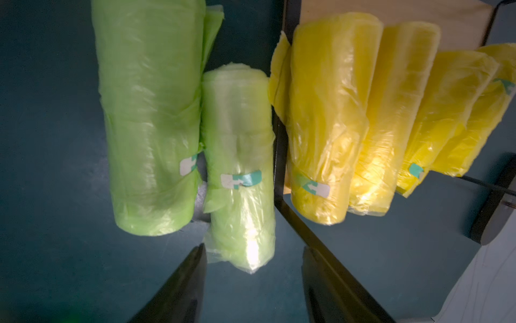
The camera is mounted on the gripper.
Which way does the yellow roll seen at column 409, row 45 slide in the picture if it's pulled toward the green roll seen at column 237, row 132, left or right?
left

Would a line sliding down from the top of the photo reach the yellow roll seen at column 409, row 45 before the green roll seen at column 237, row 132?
yes

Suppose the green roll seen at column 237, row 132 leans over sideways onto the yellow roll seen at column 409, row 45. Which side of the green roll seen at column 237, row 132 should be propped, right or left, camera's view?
right

